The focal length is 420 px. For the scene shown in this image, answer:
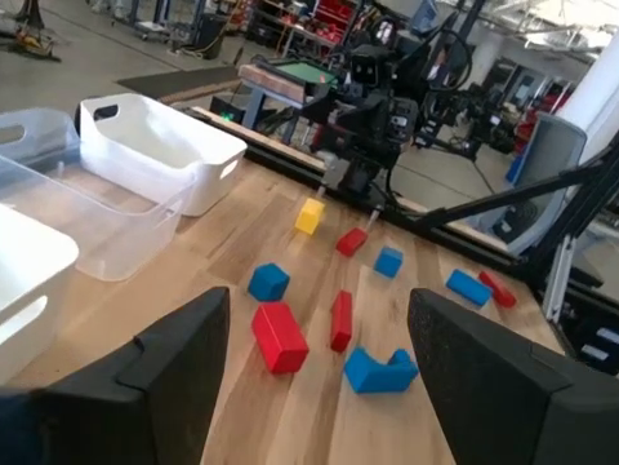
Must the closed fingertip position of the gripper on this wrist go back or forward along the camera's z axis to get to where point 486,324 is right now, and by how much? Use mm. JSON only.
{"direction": "back", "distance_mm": 25}

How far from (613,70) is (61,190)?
86.87 inches

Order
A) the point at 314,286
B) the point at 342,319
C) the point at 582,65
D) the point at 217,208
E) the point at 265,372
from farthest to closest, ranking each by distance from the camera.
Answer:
the point at 582,65
the point at 217,208
the point at 314,286
the point at 342,319
the point at 265,372

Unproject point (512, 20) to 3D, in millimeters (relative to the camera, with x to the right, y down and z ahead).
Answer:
(1625, -1702, 3418)

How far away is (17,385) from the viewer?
26.6 centimetres

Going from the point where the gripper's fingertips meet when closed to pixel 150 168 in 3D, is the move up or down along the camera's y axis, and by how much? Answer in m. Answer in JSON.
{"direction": "up", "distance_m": 0.098}

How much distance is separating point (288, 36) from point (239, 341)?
430.9 centimetres

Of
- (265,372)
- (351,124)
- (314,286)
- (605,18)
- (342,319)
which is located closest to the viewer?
(265,372)

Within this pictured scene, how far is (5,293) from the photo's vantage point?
31.0 cm

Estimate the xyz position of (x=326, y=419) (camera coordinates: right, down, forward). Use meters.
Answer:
(0.014, 0.154, 0.344)

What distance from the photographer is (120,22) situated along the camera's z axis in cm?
505.3

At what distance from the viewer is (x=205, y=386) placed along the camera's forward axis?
0.271 feet

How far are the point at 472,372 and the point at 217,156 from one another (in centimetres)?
58.0

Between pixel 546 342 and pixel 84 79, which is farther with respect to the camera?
pixel 84 79

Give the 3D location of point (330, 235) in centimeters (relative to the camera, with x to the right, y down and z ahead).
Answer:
(3.2, 0.5, 64.2)

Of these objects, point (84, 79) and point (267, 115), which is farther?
point (84, 79)

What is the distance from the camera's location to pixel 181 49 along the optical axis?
4760 millimetres

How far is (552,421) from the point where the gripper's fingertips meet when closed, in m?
0.058

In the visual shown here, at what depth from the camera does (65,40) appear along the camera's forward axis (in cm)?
393.9

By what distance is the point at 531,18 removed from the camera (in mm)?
3369

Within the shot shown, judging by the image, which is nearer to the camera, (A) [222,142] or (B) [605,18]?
(A) [222,142]

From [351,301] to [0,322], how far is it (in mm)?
328

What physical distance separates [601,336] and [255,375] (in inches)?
28.20

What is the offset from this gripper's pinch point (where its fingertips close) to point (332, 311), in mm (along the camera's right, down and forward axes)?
(20, 69, 363)

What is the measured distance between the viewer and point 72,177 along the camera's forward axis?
1.632ft

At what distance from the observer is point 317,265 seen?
0.551 m

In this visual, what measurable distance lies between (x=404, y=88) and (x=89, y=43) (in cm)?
454.0
